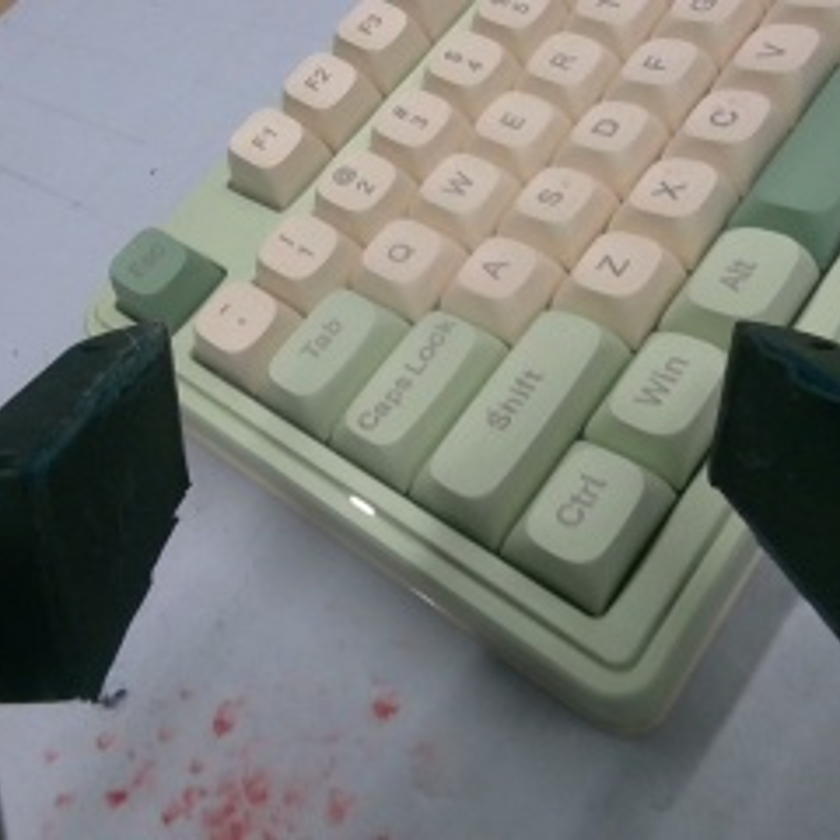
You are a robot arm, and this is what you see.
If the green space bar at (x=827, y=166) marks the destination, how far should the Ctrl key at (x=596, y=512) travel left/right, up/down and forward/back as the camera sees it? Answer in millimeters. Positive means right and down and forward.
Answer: [44, -57, 18]
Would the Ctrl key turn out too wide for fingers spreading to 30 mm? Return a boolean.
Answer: false
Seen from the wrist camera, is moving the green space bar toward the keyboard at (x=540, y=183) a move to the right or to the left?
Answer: left
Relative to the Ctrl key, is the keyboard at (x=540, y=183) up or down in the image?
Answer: up
